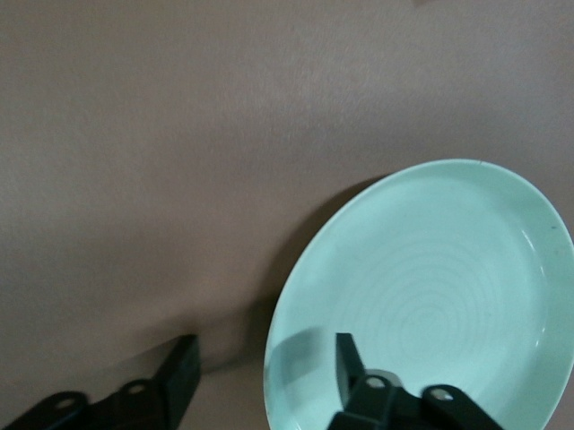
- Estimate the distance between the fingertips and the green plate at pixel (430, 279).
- It's 3.6 in.
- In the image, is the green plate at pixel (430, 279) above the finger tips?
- Yes.
